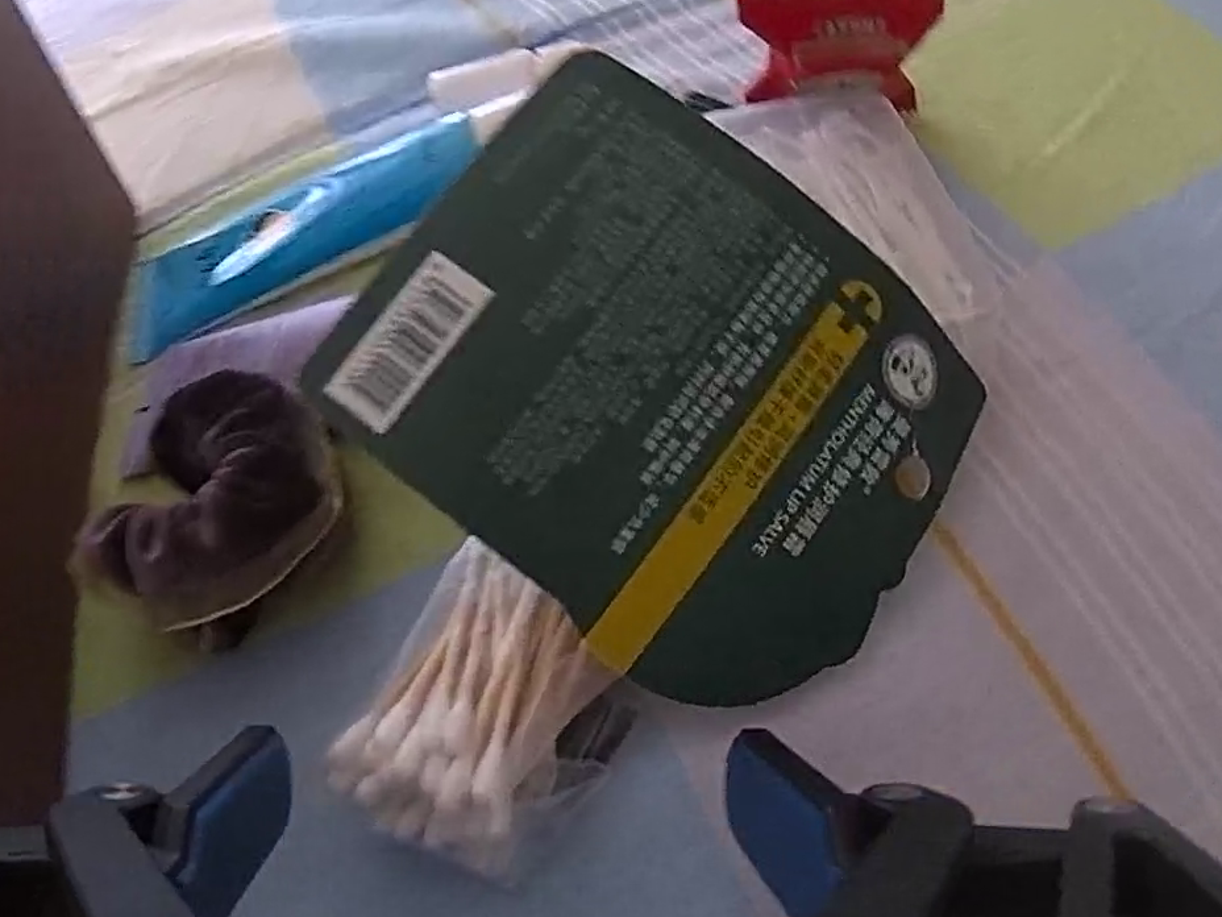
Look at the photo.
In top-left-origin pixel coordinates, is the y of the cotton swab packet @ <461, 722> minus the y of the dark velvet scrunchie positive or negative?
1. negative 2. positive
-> 2.
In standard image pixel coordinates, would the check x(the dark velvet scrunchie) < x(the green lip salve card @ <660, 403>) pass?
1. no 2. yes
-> 2.
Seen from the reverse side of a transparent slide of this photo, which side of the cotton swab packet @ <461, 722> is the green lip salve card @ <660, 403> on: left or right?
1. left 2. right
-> 1.
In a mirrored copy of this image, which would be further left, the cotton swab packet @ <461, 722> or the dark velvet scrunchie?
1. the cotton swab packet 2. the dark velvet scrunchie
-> 1.
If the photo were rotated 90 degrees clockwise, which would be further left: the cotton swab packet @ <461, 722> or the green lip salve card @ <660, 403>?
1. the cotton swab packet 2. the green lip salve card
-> 1.
